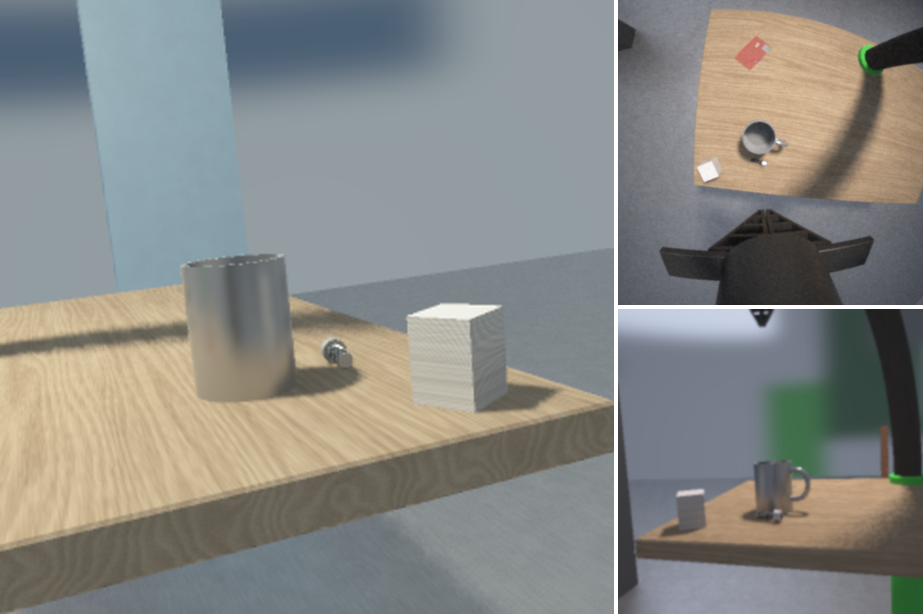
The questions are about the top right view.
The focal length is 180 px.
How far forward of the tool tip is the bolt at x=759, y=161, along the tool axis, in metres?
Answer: 0.304 m in the pointing direction.
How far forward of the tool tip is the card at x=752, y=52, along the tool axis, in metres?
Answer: 0.304 m in the pointing direction.
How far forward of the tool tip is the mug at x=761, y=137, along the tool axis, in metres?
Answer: 0.311 m in the pointing direction.
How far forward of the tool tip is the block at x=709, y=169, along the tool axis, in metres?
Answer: 0.269 m in the pointing direction.
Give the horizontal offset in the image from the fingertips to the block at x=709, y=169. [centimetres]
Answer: Just about 11.0 cm to the left.
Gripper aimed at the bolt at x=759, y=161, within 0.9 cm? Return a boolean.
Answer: False
